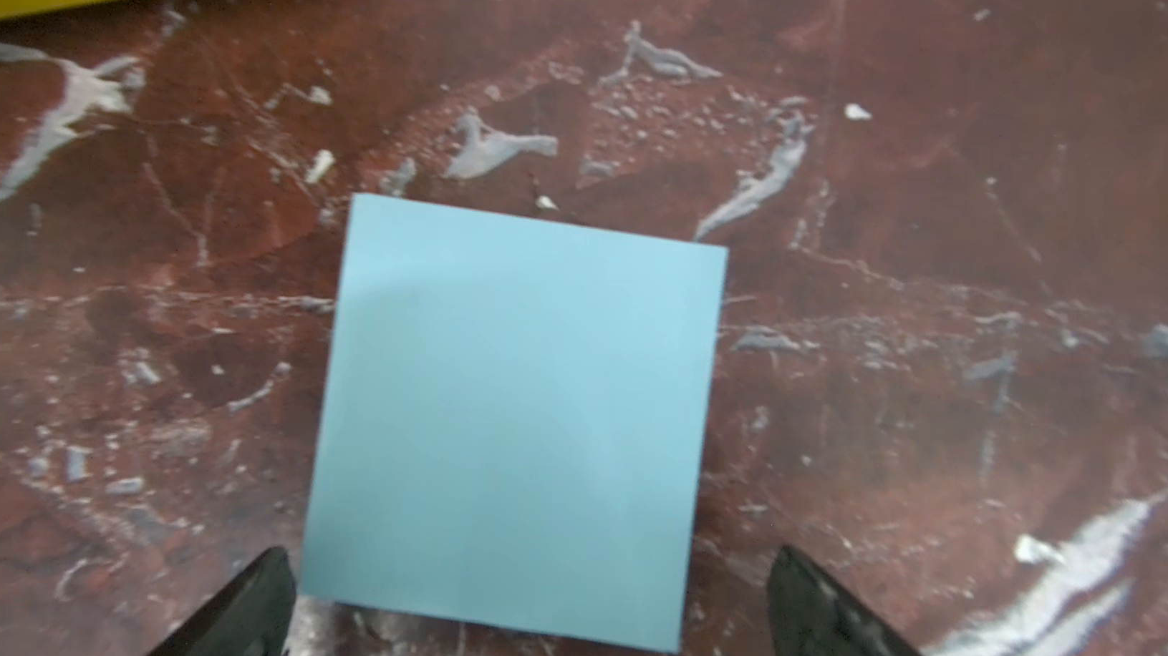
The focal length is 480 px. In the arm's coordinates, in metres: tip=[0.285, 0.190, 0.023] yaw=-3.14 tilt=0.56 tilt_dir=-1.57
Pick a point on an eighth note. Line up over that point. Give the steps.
Eighth note: pixel (516, 424)
Where the gripper would land: (531, 565)
Gap right in the image ≈ -0.003 m
Gap up in the image ≈ 0.026 m
Image right, in the arm's axes = (cos(yaw), sin(yaw)) = (cos(-3.14), sin(-3.14)) = (-1.000, -0.002)
Image up, in the arm's axes = (-sin(yaw), cos(yaw)) = (0.002, -1.000)
Move = gap right × image right + gap up × image up = -0.003 × (-1.000, -0.002) + 0.026 × (0.002, -1.000) = (0.003, -0.026) m
New position = tip + move = (0.285, 0.190) + (0.003, -0.026) = (0.288, 0.164) m
Length of the move = √(0.003² + (-0.026)²) = 0.026 m
Lined up before moving (within 0.02 m)? 0.026 ≥ 0.02, so no
